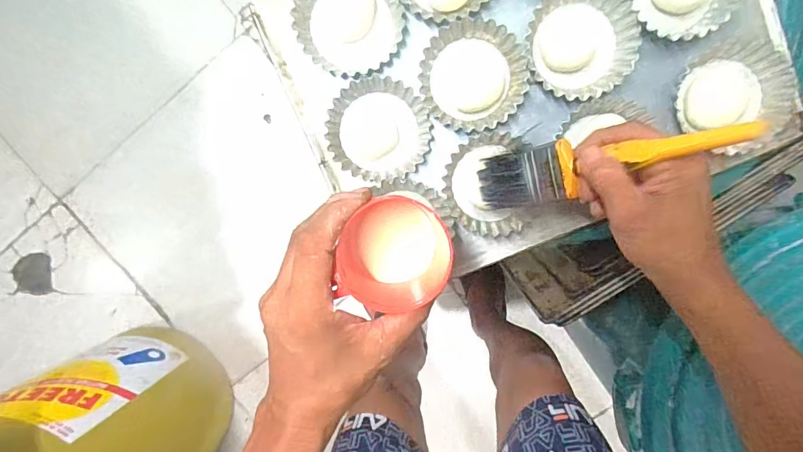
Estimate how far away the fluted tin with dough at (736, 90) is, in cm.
40.9
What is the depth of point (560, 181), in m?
0.325
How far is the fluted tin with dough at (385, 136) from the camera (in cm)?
42.6
